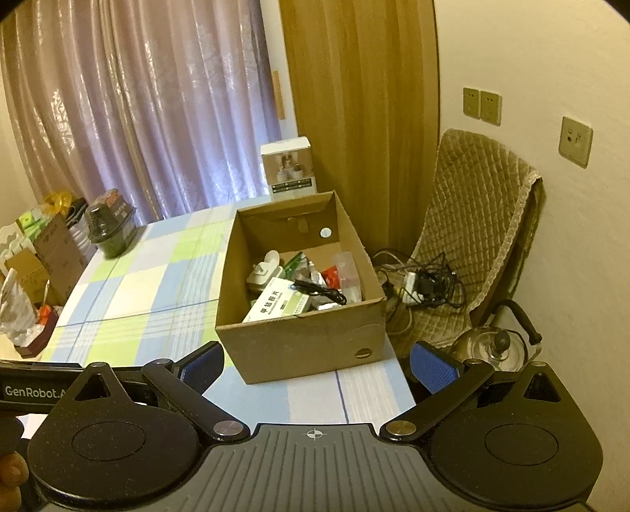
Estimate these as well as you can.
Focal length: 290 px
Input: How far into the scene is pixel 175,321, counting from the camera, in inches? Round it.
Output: about 21 inches
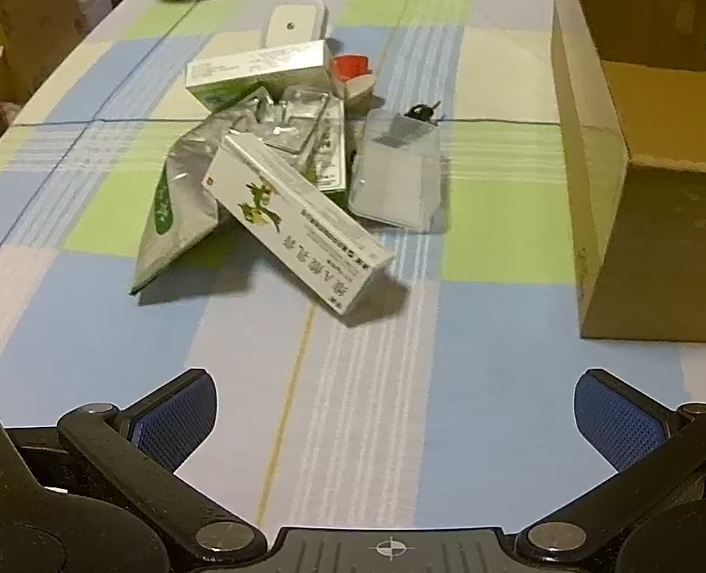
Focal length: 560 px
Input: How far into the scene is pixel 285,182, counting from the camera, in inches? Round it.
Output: about 13 inches
